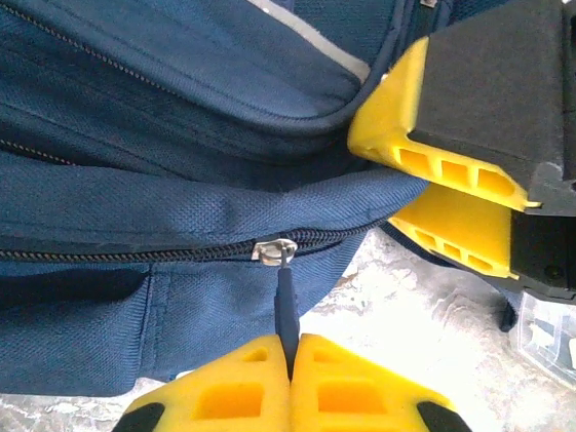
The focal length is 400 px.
Give the depth of the bag relative to the camera. In millimeters, please.
127

What depth would a depth sensor at the camera report for the zipper slider at 267,250, in millimeters?
113

So how long's the zipper slider at 267,250, in millimeters?
12

